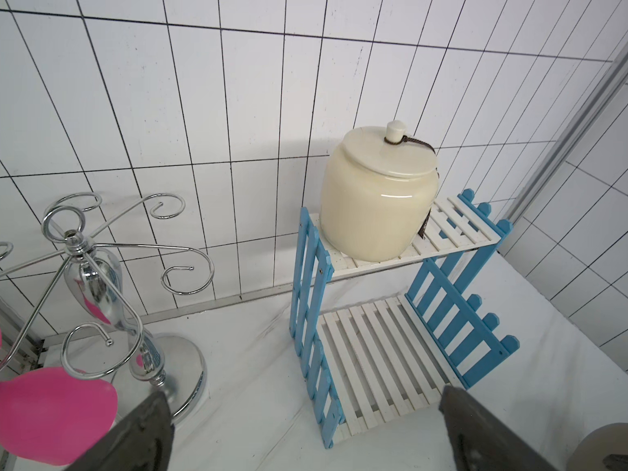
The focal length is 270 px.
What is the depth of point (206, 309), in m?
0.568
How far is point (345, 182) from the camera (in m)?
0.272
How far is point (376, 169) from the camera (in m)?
0.255
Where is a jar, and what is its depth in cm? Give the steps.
Pixel: (381, 180)
Opposite edges: (326, 169), (429, 210)
Size in pixels = √((429 - 326)² + (210 - 169)²) = 111 px
Actual size ≈ 11.4 cm
Depth = focal length · actual size / size in pixels = 270 · 11.4 / 111 = 27.7 cm
